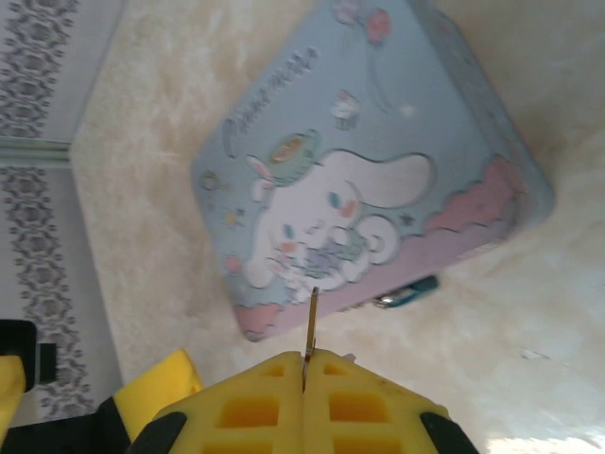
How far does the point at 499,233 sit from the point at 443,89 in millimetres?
54

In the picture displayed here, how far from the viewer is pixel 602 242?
0.535ft

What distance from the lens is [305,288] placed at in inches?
7.42

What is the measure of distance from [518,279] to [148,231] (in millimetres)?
433

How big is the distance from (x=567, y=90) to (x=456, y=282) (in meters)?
0.108

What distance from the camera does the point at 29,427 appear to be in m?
0.182

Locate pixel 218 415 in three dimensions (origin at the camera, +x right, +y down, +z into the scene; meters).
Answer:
(-0.015, 0.032, 0.065)

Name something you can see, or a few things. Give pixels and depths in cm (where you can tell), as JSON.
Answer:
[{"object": "key", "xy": [311, 326]}, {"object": "padlock", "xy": [408, 294], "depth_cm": 20.2}]

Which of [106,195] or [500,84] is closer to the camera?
[500,84]

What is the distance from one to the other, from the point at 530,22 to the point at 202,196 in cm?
20.3

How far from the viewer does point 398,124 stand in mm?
144

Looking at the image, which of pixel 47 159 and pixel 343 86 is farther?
pixel 47 159

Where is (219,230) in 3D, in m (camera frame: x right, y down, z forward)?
(-0.053, 0.000, 0.236)

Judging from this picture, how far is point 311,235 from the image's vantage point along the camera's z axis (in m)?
0.182

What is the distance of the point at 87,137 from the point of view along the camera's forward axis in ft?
2.045

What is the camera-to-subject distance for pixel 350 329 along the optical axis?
267 millimetres

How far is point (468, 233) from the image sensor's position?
0.130 metres

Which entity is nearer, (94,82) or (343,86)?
(343,86)
